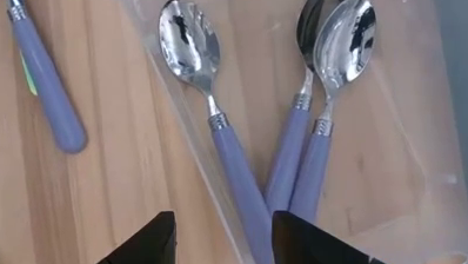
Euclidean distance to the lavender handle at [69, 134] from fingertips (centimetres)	15.7
